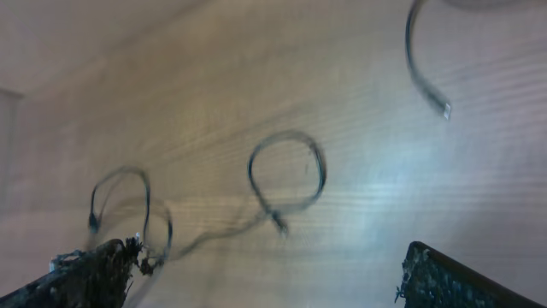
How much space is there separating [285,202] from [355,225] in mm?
98

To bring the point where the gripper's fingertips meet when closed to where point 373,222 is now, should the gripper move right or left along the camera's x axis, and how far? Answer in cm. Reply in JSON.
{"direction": "right", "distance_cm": 12.1}

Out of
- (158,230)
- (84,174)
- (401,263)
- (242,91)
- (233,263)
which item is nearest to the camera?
(401,263)

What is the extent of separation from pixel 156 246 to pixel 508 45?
1.866 feet

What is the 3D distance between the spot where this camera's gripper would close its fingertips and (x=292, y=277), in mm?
298

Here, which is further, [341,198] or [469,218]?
[341,198]

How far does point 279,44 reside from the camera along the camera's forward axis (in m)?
0.427

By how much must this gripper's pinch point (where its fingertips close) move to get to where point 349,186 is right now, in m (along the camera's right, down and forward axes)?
(0.098, 0.008, 0.249)

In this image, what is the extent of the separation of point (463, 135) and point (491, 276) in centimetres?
14.1

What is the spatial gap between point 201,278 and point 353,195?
273mm

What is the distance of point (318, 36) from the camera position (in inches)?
15.60

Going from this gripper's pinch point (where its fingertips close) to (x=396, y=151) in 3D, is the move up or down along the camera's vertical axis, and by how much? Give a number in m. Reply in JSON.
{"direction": "up", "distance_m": 0.036}

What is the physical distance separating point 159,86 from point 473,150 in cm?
52.9

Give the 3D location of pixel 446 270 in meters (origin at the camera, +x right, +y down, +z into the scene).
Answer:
(0.047, 0.031, 0.073)

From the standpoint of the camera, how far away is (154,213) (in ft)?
1.668

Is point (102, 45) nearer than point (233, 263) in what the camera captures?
No

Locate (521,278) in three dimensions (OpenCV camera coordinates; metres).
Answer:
(0.232, 0.116, 0.255)

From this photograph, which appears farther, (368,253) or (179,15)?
(179,15)

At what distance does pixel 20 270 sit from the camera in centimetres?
72.6

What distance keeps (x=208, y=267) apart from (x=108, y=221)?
281mm

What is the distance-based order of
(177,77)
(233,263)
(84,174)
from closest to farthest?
(233,263) → (177,77) → (84,174)

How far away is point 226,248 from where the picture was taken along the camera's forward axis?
420 millimetres

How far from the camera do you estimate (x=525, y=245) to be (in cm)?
25.7

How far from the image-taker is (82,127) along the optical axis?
681mm

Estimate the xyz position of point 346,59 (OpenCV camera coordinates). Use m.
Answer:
(0.101, -0.125, 0.370)

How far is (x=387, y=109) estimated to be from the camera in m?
0.335

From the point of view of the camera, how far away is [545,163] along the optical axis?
0.259 metres
